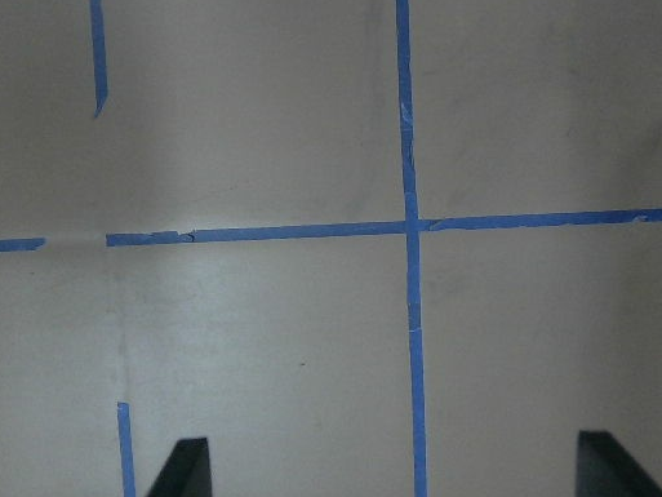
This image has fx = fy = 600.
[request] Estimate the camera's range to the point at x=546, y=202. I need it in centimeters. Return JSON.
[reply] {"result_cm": 46.9}
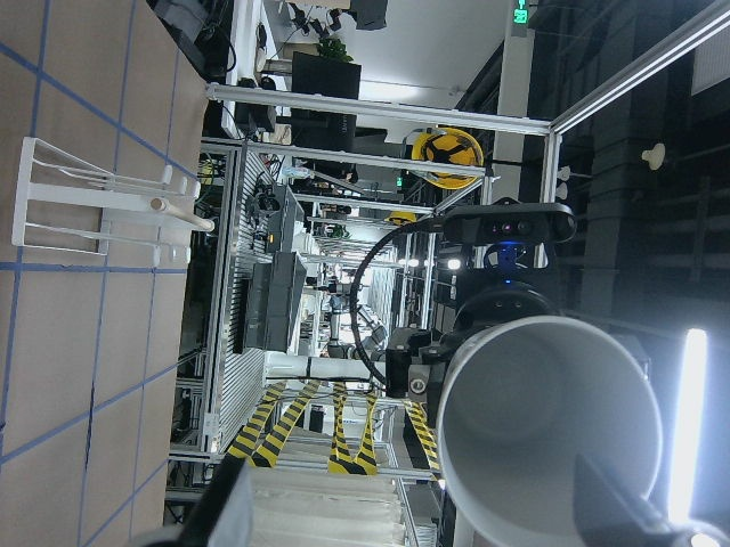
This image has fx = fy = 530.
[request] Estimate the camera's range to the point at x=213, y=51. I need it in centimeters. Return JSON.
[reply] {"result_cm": 136.0}
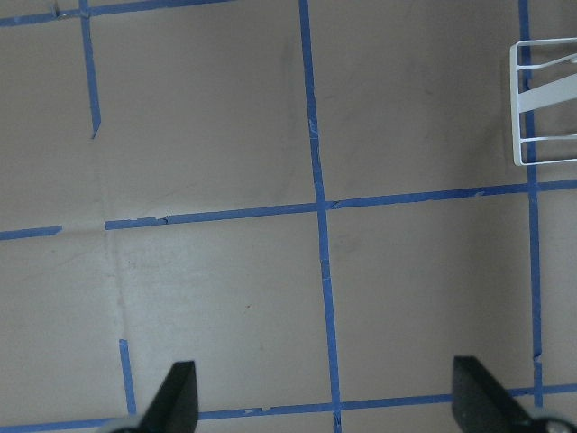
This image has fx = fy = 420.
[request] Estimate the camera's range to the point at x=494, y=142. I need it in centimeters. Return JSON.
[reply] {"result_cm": 46.6}
